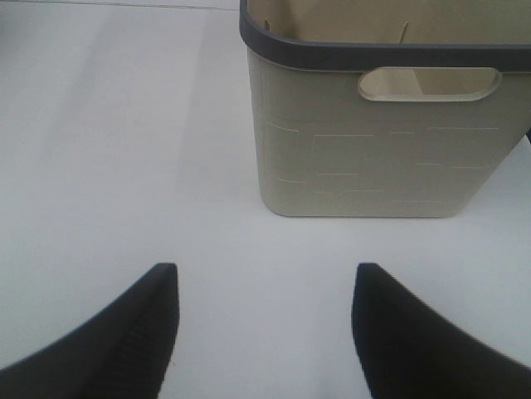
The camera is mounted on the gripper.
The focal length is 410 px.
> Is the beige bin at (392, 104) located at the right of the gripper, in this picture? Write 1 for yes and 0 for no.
1
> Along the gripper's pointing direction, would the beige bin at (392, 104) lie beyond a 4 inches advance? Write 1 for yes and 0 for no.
1
